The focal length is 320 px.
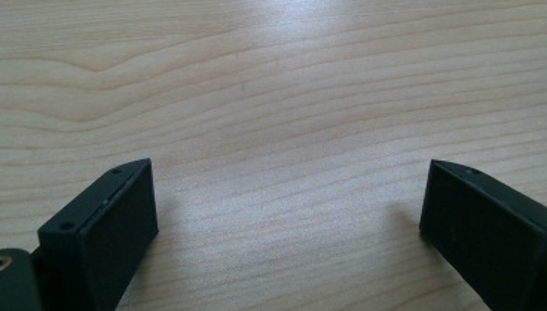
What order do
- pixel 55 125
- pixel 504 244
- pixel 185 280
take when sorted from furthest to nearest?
pixel 55 125
pixel 185 280
pixel 504 244

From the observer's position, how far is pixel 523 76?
13.5 cm

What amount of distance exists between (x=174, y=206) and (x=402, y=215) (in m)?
0.074

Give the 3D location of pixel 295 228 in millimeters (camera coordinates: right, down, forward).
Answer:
(7, 23, 102)

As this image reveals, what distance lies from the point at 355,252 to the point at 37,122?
12.1 cm

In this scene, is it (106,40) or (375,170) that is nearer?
(375,170)

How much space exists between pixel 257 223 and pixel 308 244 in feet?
0.055

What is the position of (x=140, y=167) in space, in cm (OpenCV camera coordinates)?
(-3.4, 0.3, 8.0)

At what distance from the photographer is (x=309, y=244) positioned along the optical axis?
10.0 cm

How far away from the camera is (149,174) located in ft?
0.273

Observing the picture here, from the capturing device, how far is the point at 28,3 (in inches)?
5.70

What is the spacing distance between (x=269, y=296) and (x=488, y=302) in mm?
53

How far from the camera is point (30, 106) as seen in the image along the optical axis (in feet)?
0.390

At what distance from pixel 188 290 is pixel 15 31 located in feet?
0.447

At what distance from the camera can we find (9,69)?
0.127 metres

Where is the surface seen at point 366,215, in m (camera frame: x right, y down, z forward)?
(0.030, 0.019, 0.105)

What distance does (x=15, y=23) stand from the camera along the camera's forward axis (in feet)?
0.456

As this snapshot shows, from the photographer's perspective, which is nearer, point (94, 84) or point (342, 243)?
point (342, 243)

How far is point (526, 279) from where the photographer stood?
2.44 inches

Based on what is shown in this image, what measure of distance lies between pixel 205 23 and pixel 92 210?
107 mm

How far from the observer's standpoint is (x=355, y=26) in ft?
0.476

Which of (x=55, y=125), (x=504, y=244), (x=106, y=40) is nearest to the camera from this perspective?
(x=504, y=244)
